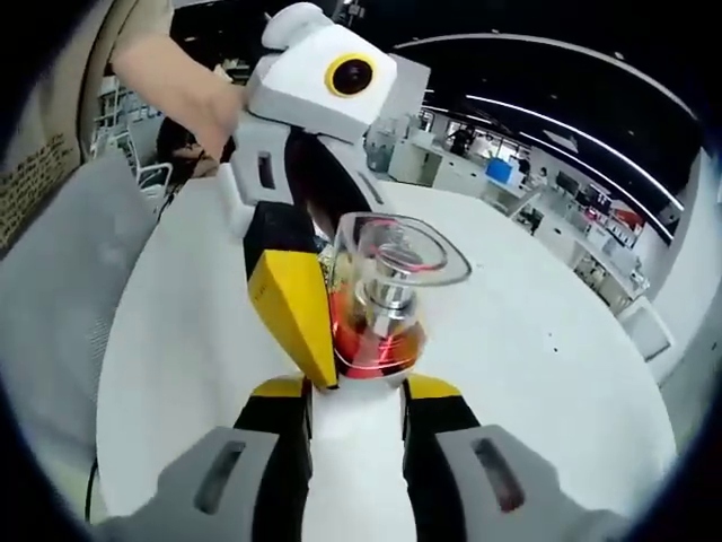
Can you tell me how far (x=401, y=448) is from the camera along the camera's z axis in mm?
155

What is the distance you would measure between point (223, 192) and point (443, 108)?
637.5 centimetres

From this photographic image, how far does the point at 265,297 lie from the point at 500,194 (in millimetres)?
2949

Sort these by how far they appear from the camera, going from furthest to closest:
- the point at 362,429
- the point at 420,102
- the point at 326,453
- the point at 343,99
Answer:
the point at 420,102 → the point at 362,429 → the point at 326,453 → the point at 343,99

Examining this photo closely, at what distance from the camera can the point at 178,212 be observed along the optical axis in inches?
14.29

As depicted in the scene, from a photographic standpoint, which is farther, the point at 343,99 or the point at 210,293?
the point at 210,293

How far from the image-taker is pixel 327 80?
91 millimetres

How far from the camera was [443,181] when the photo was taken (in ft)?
9.00

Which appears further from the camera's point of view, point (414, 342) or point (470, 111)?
point (470, 111)

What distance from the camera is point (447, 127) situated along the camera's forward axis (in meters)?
4.69

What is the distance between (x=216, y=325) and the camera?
0.686 feet

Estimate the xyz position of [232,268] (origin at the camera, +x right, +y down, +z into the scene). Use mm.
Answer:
(-166, -4, 283)

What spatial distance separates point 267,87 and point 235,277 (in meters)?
0.24

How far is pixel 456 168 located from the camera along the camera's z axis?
2.54 metres

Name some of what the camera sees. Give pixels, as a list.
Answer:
- clear-capped bottle (378, 309)

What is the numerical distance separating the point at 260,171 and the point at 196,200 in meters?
0.46

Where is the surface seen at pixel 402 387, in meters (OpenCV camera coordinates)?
(0.019, 0.051, 0.094)

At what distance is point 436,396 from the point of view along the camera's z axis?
0.08 m
